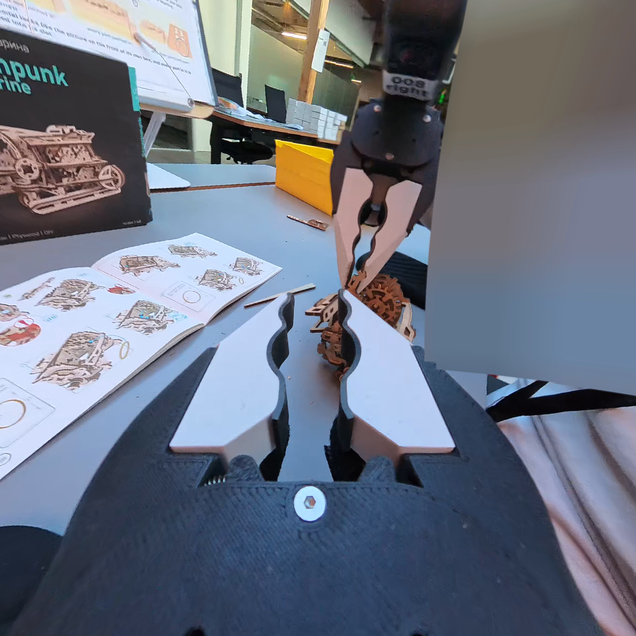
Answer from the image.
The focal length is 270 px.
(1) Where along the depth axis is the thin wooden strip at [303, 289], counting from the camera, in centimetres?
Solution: 33.4 centimetres
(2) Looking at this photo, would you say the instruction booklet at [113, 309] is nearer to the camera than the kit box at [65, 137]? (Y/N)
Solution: Y
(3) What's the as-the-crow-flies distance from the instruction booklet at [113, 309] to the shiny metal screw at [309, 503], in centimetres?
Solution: 24.5 centimetres
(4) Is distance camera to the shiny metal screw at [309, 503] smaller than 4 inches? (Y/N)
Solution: Y
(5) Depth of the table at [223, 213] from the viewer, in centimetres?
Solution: 47.7 centimetres
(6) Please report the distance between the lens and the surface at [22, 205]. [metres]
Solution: 0.263 metres
